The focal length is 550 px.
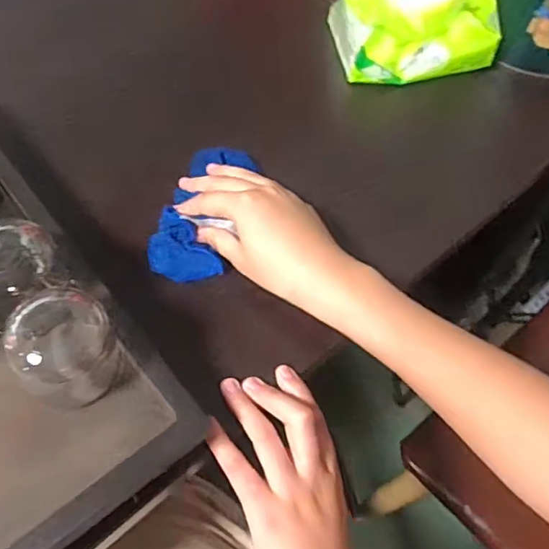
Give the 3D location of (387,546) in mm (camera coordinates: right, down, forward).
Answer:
(183, 456, 970)

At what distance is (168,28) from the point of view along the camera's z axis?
752mm

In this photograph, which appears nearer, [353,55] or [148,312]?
[148,312]

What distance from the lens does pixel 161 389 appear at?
0.323m

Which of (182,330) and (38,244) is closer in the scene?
(38,244)

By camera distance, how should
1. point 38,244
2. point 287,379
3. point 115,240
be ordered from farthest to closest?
point 115,240 > point 287,379 > point 38,244

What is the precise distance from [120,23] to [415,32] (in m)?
0.448

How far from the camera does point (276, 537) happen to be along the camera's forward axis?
32.5cm

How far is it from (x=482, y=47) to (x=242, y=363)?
0.361 meters

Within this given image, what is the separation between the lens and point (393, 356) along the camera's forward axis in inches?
13.91

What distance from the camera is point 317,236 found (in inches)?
14.65

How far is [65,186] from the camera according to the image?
0.458m

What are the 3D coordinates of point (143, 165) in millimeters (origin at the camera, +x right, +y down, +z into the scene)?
(-121, -100, 487)

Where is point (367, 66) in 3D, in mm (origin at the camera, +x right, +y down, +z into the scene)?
(82, -189, 504)

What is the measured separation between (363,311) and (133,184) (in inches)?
9.14

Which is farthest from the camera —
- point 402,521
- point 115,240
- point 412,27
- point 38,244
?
point 402,521

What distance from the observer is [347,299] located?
0.359m

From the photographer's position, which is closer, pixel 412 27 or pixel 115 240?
pixel 115 240

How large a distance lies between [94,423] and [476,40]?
457 mm

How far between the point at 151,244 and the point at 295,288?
119mm

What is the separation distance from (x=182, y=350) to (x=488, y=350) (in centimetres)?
19.7

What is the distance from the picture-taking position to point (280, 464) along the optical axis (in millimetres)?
337

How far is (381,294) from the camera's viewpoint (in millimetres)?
360
